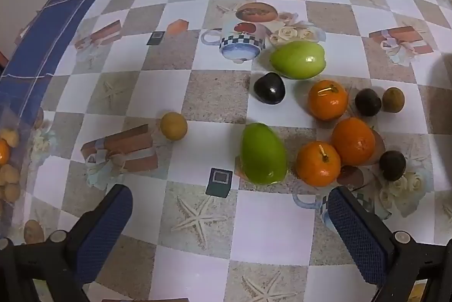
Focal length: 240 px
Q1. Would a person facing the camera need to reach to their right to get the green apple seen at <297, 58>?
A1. no

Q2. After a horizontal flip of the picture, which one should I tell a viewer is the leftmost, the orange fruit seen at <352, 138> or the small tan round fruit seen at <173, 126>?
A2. the orange fruit

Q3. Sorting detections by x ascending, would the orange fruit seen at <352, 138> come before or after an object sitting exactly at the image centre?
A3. after

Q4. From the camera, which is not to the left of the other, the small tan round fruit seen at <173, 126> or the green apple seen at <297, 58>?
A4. the green apple

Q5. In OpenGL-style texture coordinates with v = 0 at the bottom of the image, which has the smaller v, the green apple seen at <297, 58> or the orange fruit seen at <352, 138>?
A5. the orange fruit

